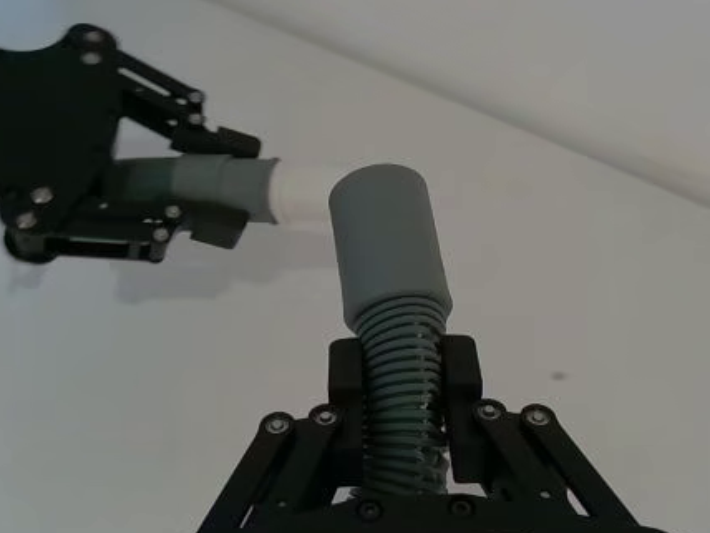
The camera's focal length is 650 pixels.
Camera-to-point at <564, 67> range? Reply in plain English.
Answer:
It's roughly 35.8 cm from the lens.
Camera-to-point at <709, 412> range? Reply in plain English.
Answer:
It's roughly 25.4 cm from the lens.
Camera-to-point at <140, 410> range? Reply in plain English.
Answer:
It's roughly 26.9 cm from the lens.
